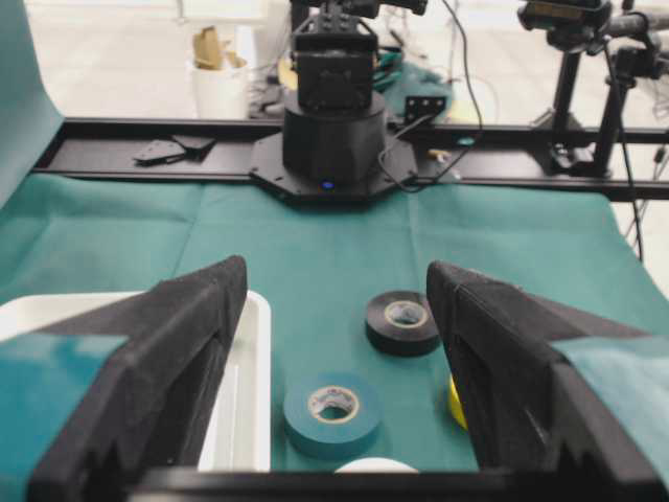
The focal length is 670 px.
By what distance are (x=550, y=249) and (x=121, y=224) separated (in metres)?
0.49

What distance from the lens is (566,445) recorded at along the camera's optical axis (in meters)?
0.10

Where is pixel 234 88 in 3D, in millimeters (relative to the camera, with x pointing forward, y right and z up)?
(3062, -408, 727)

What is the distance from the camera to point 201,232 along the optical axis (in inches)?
29.77

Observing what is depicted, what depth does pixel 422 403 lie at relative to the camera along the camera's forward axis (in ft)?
1.70

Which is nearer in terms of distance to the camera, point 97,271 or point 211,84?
point 97,271

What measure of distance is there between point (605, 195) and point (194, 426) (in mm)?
828

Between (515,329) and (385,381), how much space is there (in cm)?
43.5

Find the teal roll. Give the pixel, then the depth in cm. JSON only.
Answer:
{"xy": [333, 413], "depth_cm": 50.4}

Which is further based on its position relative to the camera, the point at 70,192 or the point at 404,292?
the point at 70,192

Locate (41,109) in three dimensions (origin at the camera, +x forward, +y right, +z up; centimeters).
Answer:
(94.2, -40.0, 19.5)

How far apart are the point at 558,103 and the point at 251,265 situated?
1.815 ft

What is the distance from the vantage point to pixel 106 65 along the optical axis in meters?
3.94

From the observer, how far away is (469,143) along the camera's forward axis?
98.9 centimetres

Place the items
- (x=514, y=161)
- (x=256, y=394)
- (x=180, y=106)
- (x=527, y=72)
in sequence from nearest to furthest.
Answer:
(x=256, y=394) < (x=514, y=161) < (x=180, y=106) < (x=527, y=72)

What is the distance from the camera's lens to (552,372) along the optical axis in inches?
4.02

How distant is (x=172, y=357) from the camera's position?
11.9 cm

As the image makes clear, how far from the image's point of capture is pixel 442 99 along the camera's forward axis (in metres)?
1.02
